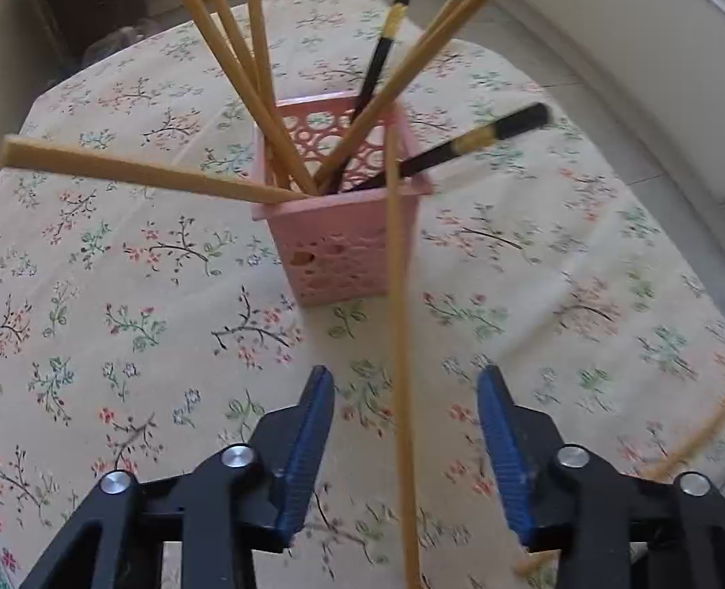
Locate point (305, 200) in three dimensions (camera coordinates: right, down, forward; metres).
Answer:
(-0.024, -0.038, 0.169)

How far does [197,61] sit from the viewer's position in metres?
0.359

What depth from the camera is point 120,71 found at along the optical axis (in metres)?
0.354

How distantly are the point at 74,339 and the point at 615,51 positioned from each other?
3.174ft

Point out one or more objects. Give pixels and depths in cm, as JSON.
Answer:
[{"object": "pink perforated basket", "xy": [333, 231], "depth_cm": 19.0}, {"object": "flowered cloth", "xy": [124, 321], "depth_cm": 24.7}]

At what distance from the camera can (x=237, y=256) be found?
0.883 ft

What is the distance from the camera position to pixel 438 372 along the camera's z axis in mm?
237

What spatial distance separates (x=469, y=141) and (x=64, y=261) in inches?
11.81

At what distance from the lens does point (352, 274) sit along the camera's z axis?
0.756 ft

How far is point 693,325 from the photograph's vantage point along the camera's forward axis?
9.74 inches

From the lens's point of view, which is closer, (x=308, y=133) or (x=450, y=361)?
(x=308, y=133)

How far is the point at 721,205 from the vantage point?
53.7cm

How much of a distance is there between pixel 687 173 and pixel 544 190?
599 millimetres

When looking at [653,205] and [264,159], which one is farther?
[653,205]

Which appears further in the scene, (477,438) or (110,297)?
(110,297)

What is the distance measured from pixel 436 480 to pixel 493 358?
8.0 centimetres

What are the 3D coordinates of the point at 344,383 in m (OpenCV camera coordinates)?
(-0.011, 0.050, 0.234)

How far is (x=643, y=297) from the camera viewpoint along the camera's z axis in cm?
26.0
